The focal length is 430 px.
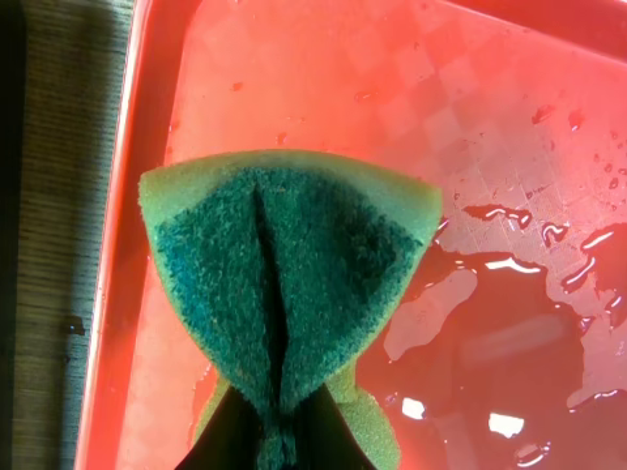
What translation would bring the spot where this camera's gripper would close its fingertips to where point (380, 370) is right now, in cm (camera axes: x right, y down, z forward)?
(3.7, 2.4, 8.9)

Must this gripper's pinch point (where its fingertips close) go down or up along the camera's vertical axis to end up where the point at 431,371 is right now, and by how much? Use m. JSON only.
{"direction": "down", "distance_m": 0.025}

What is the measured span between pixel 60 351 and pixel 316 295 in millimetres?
133

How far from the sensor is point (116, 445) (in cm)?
17.2

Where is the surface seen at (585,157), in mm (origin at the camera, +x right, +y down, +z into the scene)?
(103, -29, 168)

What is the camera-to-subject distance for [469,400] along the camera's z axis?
197 mm

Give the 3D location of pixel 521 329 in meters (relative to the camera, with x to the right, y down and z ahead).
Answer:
(0.089, 0.041, 0.189)

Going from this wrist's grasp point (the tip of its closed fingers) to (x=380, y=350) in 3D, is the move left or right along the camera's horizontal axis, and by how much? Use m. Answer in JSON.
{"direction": "right", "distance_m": 0.036}

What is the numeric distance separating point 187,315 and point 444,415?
6.48 inches

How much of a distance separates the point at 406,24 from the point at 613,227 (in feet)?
0.390

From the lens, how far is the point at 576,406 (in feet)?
0.688

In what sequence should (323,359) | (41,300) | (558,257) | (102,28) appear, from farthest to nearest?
(558,257), (41,300), (102,28), (323,359)

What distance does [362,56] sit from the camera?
142mm

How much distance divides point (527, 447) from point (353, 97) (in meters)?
0.188

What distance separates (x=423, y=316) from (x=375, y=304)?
110mm

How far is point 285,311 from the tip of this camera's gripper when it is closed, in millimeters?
29

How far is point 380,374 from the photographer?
7.25 inches

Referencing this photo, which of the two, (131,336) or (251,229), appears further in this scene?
(131,336)

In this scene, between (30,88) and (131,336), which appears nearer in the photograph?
(30,88)

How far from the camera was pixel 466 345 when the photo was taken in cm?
18.7

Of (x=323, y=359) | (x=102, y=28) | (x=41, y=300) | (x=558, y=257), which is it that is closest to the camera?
(x=323, y=359)

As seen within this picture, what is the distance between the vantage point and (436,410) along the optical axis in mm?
196

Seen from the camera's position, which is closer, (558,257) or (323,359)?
(323,359)

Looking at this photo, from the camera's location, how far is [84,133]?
0.444 ft

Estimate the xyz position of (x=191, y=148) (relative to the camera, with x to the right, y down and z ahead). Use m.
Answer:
(-0.041, -0.029, 0.141)

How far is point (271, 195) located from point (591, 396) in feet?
0.682

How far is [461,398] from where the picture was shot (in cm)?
19.6
